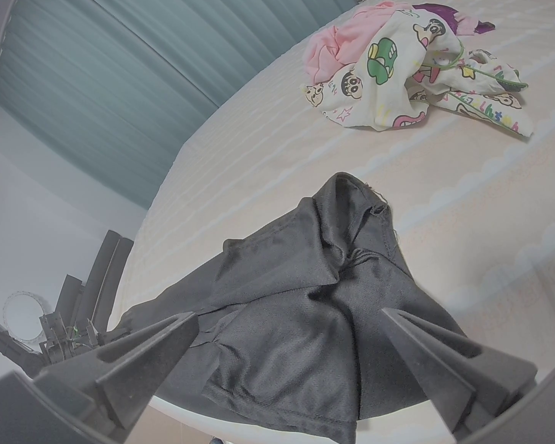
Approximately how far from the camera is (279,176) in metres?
0.295

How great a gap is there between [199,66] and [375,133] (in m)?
1.567

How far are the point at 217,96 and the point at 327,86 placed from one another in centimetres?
147.2

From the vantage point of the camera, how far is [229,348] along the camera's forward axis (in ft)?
0.548

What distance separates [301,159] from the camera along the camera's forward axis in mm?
280

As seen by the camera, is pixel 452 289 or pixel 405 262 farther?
pixel 405 262

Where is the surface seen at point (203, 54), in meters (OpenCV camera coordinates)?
(-0.540, -1.194, 1.094)

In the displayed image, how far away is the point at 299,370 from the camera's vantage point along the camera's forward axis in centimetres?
12.5

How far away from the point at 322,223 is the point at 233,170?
30.5cm

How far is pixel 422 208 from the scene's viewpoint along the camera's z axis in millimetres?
141

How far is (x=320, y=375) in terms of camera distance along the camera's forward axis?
114mm

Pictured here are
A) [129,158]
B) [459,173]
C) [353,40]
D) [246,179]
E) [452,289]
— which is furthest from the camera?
[129,158]

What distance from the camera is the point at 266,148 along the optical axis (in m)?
0.373

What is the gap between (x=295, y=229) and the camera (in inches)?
7.34

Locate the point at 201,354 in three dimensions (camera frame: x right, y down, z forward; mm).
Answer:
(-89, 155, 199)

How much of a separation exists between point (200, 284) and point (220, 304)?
52 millimetres

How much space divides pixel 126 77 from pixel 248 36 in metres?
1.011

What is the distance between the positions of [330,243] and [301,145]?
198mm

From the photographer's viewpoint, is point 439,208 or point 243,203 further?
point 243,203

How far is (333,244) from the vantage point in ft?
0.514

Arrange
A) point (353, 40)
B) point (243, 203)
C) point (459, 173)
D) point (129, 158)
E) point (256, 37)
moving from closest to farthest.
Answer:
point (459, 173) < point (353, 40) < point (243, 203) < point (256, 37) < point (129, 158)

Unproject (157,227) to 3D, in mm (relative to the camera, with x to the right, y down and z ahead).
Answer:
(-426, 20, 640)

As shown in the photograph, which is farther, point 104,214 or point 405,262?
point 104,214
